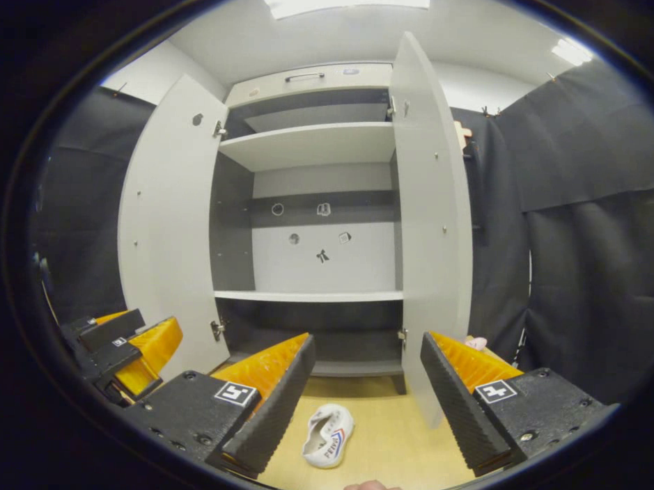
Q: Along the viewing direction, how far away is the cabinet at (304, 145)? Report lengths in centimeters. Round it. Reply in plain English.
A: In camera coordinates, the cabinet at (304, 145) has a depth of 58cm.
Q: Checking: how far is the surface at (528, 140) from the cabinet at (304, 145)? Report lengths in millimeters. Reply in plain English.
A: The estimated distance from the cabinet at (304, 145) to the surface at (528, 140) is 1103mm.
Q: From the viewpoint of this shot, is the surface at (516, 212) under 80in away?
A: Yep
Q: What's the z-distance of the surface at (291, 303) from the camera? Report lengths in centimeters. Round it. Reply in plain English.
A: The surface at (291, 303) sits 70cm from the camera.
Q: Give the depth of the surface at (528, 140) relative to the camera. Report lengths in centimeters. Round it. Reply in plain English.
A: The surface at (528, 140) has a depth from the camera of 64cm.
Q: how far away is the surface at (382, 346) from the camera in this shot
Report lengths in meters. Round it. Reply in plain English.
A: Relative to the camera, the surface at (382, 346) sits at a depth of 0.52m.
